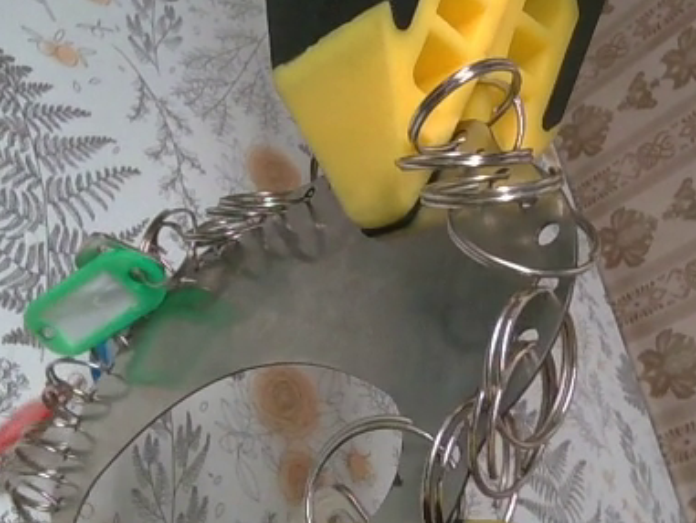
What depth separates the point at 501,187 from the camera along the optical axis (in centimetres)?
12.0

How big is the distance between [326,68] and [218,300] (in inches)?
3.31

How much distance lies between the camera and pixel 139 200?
1.215 ft

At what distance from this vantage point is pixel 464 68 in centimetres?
13.4

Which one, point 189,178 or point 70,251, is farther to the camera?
point 189,178

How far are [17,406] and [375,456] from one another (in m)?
0.18

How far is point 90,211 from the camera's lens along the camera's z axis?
34.8 cm

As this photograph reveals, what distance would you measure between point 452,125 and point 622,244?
641 millimetres

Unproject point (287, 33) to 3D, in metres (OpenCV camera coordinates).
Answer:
(-0.012, -0.046, 0.148)

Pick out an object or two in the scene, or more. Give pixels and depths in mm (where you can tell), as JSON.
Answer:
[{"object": "wire coil", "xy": [48, 459]}, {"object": "green-headed key", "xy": [94, 300], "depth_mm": 209}]

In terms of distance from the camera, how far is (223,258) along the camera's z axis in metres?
0.20

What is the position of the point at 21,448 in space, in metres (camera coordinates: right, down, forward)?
(-0.119, 0.068, 0.266)

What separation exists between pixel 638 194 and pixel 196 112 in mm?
484

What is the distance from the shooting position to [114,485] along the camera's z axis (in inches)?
11.45

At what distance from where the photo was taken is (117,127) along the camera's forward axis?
385 millimetres

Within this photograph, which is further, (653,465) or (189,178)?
(653,465)

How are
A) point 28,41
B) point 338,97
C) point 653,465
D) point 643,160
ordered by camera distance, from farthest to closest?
point 643,160 > point 653,465 > point 28,41 > point 338,97

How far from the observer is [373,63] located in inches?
5.02
